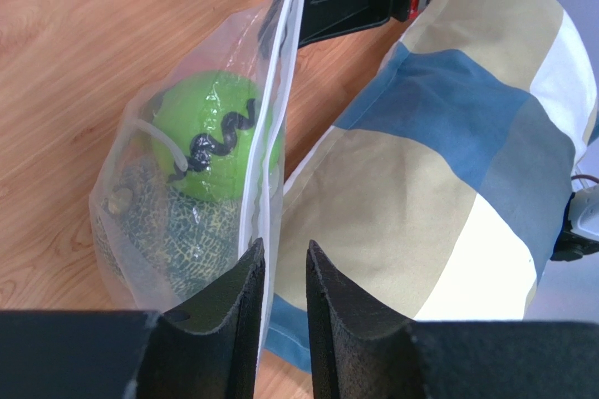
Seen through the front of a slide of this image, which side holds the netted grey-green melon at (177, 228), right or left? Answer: left
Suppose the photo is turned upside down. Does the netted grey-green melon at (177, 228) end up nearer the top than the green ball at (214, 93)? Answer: yes
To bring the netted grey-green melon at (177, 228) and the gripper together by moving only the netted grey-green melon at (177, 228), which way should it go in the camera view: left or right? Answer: right
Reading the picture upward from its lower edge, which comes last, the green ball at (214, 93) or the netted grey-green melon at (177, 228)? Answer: the green ball
